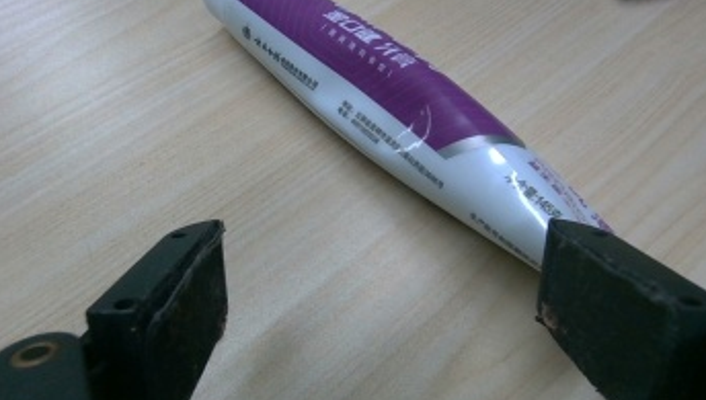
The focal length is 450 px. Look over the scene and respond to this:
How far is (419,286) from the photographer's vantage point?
131mm

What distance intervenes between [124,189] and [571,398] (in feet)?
0.49

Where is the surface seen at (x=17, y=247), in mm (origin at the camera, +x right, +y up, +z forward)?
(-106, -15, 138)

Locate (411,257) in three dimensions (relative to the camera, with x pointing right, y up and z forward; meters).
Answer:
(0.018, -0.018, 0.136)

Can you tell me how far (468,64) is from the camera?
0.18 meters

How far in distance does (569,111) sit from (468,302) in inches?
3.40

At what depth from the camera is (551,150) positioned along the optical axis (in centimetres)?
15.6

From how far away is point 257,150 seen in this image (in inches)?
6.20

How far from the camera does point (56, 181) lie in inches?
5.93

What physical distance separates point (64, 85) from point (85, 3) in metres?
0.05

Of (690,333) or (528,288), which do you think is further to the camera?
(528,288)

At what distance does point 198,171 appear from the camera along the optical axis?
0.15 meters

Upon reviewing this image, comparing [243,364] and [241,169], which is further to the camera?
[241,169]

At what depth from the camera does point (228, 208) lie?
14.5 centimetres

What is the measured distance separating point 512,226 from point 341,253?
0.05m

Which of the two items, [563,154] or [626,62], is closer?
[563,154]

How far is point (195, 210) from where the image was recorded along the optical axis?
0.14 meters

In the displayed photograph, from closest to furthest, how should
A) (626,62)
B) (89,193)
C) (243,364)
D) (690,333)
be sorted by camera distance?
(690,333) < (243,364) < (89,193) < (626,62)

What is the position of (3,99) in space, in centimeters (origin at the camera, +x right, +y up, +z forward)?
(-13.5, 3.9, 17.1)

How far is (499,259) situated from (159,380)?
0.10 meters

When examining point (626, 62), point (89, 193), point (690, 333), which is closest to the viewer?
point (690, 333)

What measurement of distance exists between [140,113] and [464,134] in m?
0.12

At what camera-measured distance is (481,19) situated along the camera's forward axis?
0.19 meters
